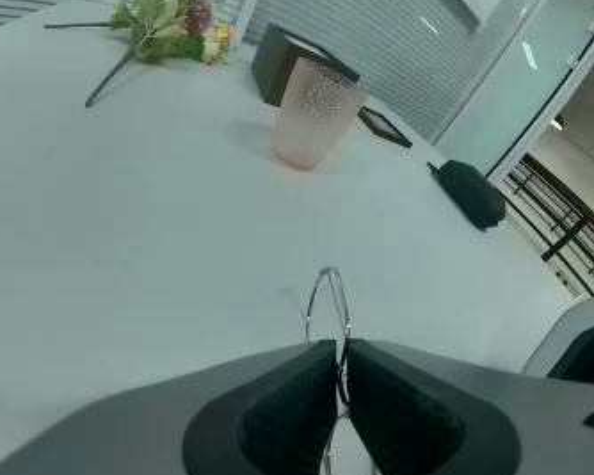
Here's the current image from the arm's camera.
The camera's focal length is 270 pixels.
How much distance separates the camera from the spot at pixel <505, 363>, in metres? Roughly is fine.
0.19 m
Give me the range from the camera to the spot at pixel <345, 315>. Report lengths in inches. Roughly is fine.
7 in
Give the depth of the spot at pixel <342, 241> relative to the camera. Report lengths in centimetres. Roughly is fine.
22 cm
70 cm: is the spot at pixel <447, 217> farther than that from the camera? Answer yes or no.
no
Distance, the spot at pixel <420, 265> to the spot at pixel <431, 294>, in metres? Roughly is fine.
0.03 m
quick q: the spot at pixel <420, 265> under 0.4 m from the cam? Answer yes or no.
yes
